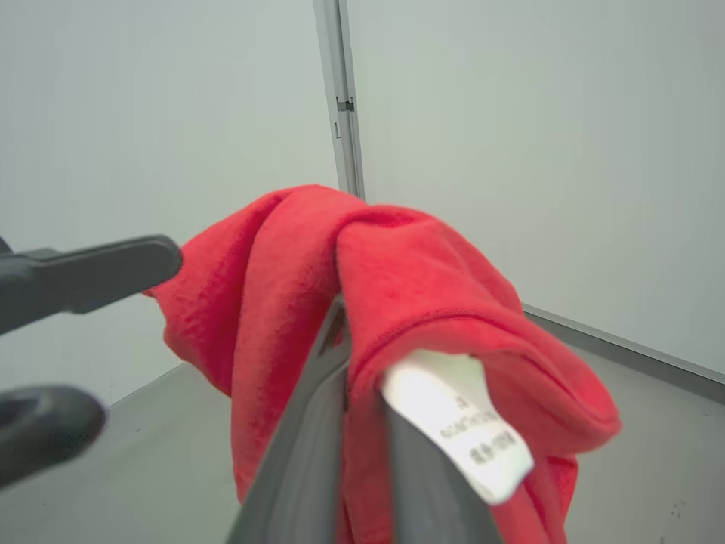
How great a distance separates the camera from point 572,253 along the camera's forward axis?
71.0 cm

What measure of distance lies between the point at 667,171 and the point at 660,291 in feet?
0.679

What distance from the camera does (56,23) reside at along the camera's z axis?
0.467 metres

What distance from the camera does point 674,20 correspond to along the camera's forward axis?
480 mm

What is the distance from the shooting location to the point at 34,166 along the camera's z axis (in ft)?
1.655

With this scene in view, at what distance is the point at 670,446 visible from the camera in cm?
60.3

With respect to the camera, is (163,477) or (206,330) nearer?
(206,330)

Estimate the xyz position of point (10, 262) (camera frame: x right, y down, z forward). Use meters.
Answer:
(-0.091, -0.002, 0.090)

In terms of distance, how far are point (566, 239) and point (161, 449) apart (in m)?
0.837

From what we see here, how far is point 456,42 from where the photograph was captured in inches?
26.83

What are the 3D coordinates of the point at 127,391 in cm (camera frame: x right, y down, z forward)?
(-47.4, 24.2, 72.5)

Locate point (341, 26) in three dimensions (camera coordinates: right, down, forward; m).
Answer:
(-0.047, -0.555, 0.824)

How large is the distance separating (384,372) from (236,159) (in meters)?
0.733

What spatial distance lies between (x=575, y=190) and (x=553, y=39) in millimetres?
248

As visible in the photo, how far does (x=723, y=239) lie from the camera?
21.58 inches

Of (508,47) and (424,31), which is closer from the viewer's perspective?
(508,47)

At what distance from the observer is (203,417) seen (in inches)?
27.95

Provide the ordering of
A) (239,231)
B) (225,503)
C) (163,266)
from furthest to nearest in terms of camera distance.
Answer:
(225,503) > (239,231) > (163,266)

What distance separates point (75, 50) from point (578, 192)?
0.819 m

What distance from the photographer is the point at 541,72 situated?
0.611 meters

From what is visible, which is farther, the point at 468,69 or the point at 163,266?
the point at 468,69

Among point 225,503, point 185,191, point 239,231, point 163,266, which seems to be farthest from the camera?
point 185,191

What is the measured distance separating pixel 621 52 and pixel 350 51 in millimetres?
543
